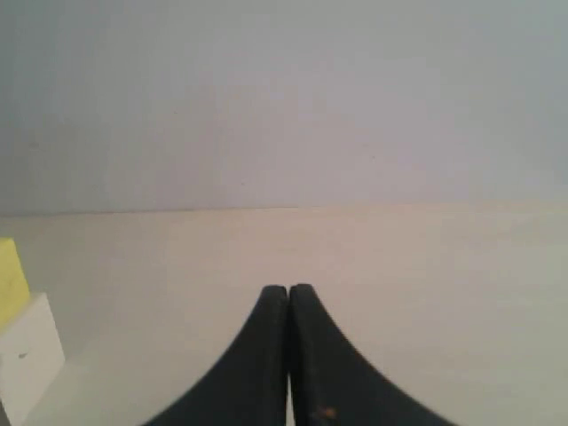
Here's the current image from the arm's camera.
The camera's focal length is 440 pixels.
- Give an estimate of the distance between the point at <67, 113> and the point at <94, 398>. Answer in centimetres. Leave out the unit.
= 46.6
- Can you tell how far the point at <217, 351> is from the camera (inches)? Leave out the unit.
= 16.9
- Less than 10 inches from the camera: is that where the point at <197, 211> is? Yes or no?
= no
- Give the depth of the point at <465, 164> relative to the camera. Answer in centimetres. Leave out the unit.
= 68.3
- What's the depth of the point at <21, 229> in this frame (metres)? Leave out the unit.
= 0.713
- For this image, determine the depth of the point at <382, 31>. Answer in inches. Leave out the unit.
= 24.1
